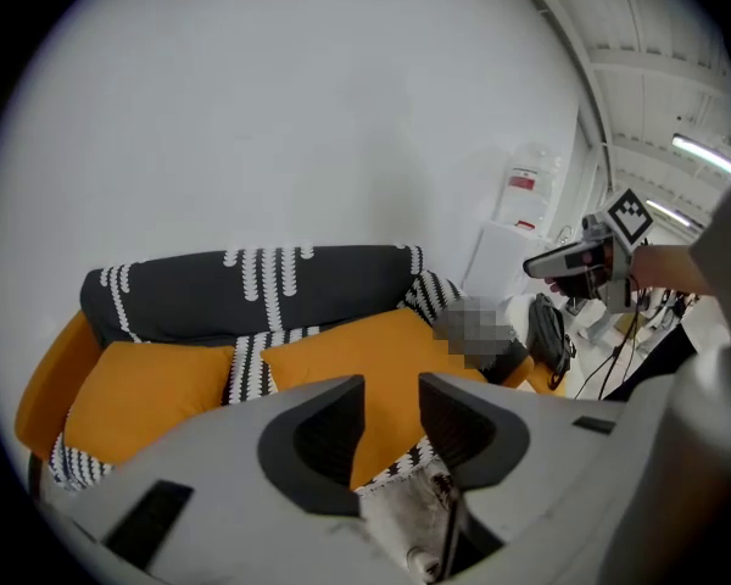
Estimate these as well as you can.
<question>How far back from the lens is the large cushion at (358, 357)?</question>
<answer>around 422 millimeters</answer>
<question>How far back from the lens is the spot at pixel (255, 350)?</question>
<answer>around 561 millimeters</answer>
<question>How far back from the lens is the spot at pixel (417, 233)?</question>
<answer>around 778 millimeters</answer>
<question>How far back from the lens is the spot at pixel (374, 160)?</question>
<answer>around 550 millimeters</answer>
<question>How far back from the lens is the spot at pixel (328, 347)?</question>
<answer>around 430 millimeters</answer>
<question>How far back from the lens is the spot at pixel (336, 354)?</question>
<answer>around 421 millimeters</answer>
